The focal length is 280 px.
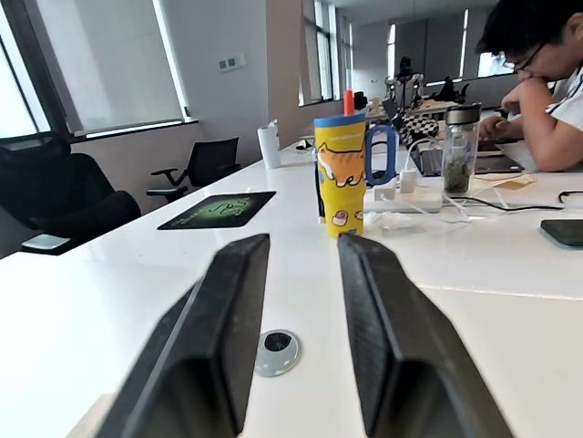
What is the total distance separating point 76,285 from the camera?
48.5cm

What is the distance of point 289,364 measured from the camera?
26.4cm

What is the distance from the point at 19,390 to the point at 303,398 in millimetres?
298

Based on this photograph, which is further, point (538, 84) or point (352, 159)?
point (538, 84)

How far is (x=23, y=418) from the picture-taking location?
25.0cm

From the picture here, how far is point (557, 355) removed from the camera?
0.780 feet

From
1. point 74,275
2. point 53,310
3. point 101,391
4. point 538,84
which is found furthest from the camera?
point 538,84

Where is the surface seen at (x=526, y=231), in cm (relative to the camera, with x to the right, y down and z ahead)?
(36.1, -0.1, 43.7)

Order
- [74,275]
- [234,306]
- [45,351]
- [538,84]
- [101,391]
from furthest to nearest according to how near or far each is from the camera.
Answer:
[538,84] → [74,275] → [45,351] → [101,391] → [234,306]

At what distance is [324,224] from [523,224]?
33.4 centimetres

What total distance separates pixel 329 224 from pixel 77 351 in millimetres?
393

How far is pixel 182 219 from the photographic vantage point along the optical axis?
0.73 m

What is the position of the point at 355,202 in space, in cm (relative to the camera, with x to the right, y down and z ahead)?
(9.9, -5.0, 46.3)

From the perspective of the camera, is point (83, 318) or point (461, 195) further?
point (461, 195)

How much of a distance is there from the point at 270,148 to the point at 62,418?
102.2 centimetres

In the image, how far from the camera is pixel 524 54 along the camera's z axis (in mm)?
676

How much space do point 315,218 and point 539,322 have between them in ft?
1.34

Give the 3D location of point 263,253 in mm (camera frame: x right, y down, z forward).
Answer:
(-10, 6, 85)

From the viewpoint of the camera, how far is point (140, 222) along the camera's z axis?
768 mm

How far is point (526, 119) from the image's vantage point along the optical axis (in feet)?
2.23

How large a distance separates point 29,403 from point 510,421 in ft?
1.38

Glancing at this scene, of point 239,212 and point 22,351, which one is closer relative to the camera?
point 22,351

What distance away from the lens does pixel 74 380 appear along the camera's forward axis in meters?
0.29
